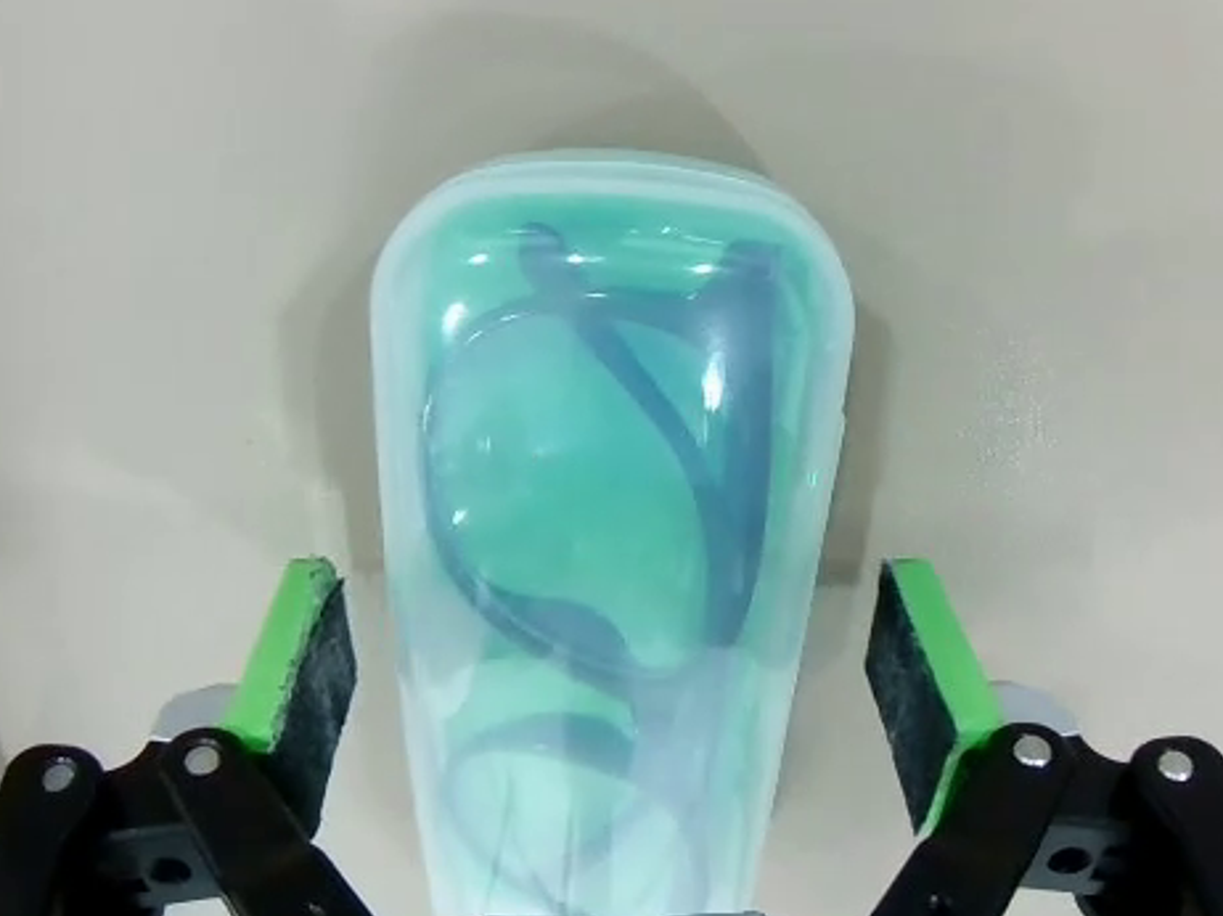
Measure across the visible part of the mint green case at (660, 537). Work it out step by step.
Actual size ≈ 6.3 cm
Edges: (386, 541), (820, 535)
Apparent size = √((820 − 386)² + (541 − 535)²) = 434 px
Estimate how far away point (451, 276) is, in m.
0.124
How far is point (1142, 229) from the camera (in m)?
0.142
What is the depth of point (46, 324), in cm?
14.1
